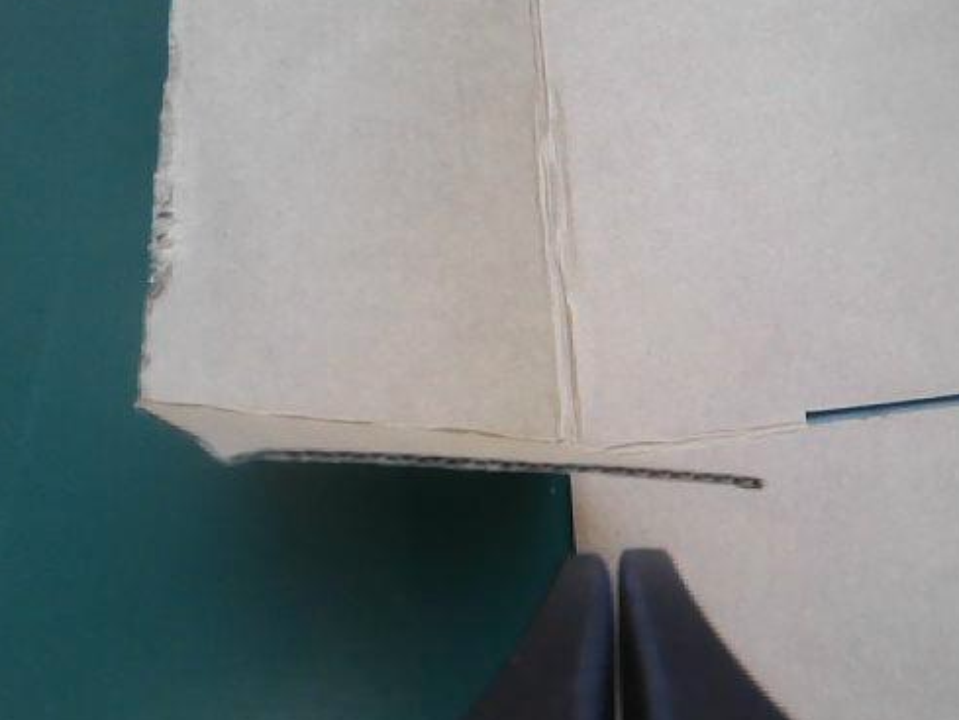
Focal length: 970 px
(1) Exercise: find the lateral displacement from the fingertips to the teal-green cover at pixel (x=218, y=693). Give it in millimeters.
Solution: Left: 92 mm
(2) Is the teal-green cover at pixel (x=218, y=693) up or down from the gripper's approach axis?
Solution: Down
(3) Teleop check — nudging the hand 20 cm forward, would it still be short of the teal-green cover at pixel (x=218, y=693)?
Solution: Nope
